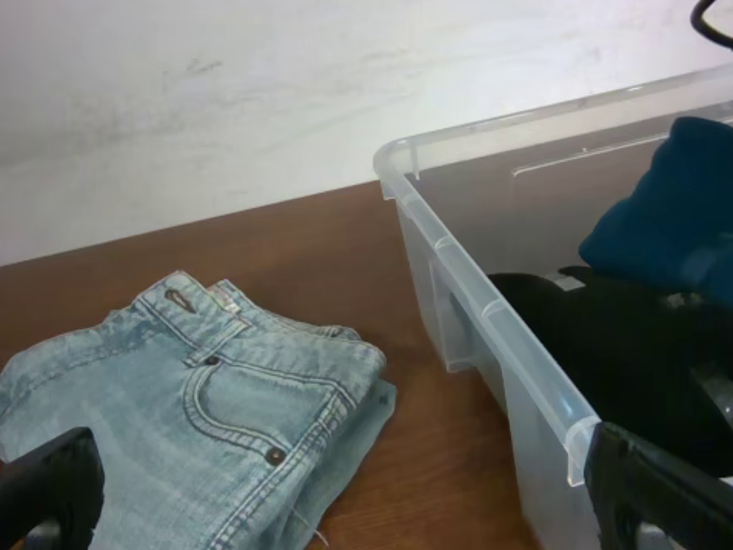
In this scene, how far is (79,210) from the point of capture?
589 millimetres

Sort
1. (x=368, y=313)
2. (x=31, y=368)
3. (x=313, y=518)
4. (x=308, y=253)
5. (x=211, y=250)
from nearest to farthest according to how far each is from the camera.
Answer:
(x=313, y=518) < (x=31, y=368) < (x=368, y=313) < (x=308, y=253) < (x=211, y=250)

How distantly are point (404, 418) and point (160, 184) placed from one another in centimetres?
43.5

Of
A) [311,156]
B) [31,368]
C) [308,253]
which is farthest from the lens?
[311,156]

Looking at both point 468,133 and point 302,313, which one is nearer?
point 468,133

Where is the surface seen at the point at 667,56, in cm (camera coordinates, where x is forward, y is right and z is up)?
(63.0, 37.4, 27.2)

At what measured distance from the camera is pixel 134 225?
611 mm

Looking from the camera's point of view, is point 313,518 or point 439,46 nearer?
point 313,518

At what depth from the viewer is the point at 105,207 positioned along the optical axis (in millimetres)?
592

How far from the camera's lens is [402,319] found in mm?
398

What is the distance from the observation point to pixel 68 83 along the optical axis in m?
0.52

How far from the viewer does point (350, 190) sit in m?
0.62

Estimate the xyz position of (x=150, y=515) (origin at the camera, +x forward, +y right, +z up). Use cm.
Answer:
(22.7, -10.1, -11.2)

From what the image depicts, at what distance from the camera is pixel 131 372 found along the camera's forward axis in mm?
318

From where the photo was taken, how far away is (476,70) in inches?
23.42

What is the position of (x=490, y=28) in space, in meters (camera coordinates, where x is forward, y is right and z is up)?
(0.573, 0.141, 0.281)

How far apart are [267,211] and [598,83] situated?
44.2 cm

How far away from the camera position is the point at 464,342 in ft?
1.10

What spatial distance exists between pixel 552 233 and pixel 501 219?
4.7 centimetres

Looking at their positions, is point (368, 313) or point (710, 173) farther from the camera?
point (368, 313)

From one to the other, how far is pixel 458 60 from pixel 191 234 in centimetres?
37.4

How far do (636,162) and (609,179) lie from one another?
0.076ft

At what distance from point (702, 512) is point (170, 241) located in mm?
593
